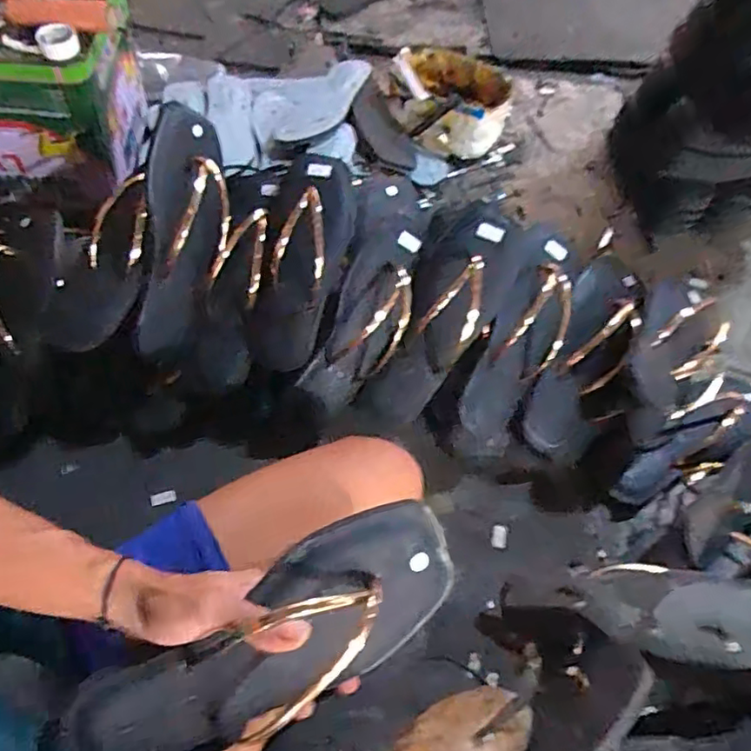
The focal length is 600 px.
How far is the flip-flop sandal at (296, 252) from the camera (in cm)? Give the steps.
Edges: (324, 158), (281, 375)
Real size ≈ 23.7 cm
Apparent size = sqrt((324 - 281)^2 + (375 - 158)^2) = 221 px
Distance from the camera = focal length * real size / apparent size = 600 * 23.7 / 221 = 64.3 cm
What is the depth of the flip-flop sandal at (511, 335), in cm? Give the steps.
Edges: (564, 241), (453, 455)
Real size ≈ 26.8 cm
Apparent size = sqrt((564 - 453)^2 + (455 - 241)^2) = 241 px
Distance from the camera = focal length * real size / apparent size = 600 * 26.8 / 241 = 66.7 cm
